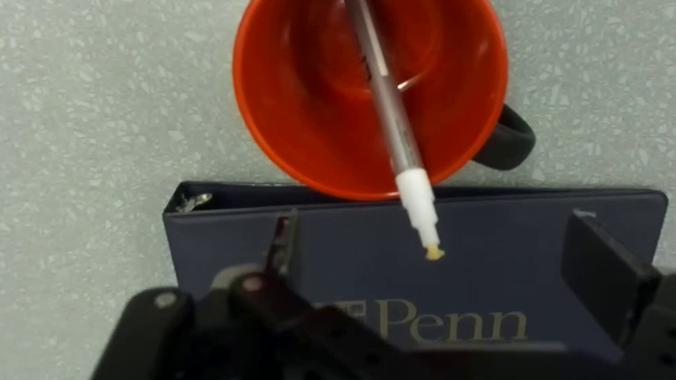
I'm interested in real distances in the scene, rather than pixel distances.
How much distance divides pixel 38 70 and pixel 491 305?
0.911 feet

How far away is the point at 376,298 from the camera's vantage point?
0.286 meters

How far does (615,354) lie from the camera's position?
0.301m

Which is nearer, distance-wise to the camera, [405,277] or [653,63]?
[653,63]

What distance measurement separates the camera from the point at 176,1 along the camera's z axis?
0.773 ft

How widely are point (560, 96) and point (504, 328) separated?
0.137 metres

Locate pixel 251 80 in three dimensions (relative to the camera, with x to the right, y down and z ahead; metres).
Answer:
(-0.030, -0.038, 0.170)

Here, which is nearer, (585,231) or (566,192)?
(585,231)

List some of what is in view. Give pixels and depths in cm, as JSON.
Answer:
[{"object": "pen", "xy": [391, 108], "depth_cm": 18.0}]

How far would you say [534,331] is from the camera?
0.294m

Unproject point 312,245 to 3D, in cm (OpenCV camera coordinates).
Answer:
(-1.4, 3.0, 26.8)

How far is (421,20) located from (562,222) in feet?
0.418

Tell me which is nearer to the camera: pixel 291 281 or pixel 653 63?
pixel 291 281

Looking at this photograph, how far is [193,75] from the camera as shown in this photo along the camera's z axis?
0.252m

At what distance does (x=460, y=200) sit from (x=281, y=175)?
3.83 inches

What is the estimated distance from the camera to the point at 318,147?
0.196m

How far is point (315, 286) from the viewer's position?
11.10 inches

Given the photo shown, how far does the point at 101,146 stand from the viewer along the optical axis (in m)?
0.278
